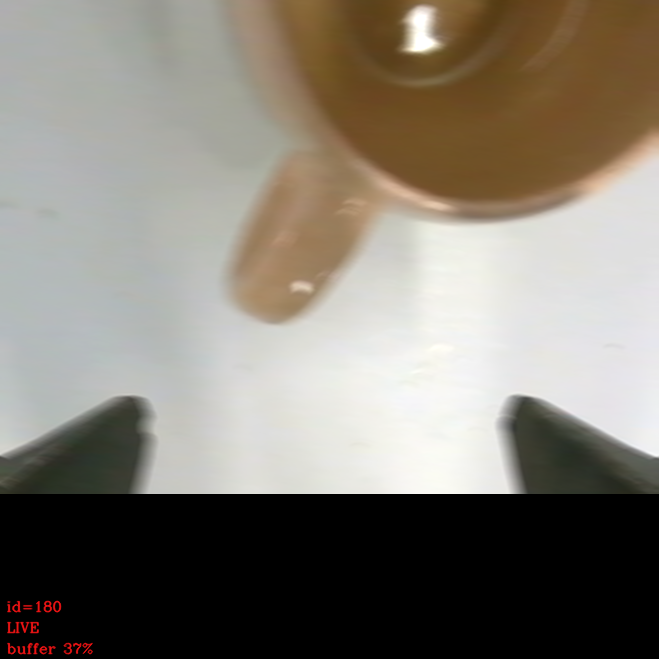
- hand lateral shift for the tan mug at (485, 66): right by 4 centimeters
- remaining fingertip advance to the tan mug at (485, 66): 9 centimeters
